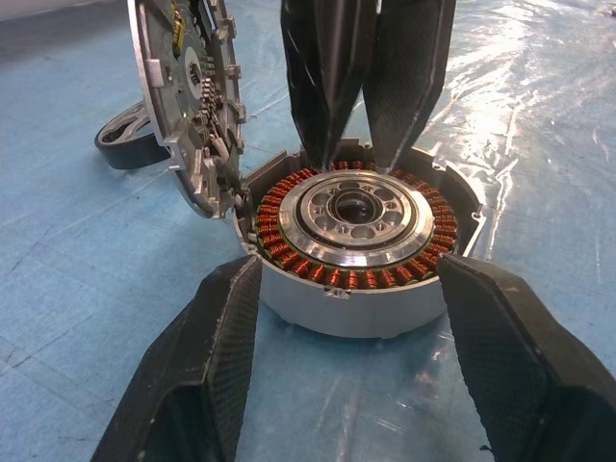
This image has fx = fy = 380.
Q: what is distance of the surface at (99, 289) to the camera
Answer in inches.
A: Approximately 6.2 inches.
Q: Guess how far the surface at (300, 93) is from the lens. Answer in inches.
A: Approximately 4.0 inches.
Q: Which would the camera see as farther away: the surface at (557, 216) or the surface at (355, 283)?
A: The surface at (557, 216).
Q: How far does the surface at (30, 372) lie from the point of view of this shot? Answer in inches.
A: Approximately 5.1 inches.
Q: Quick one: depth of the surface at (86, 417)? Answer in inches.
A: Approximately 4.7 inches.
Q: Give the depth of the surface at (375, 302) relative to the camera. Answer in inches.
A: Approximately 4.4 inches.
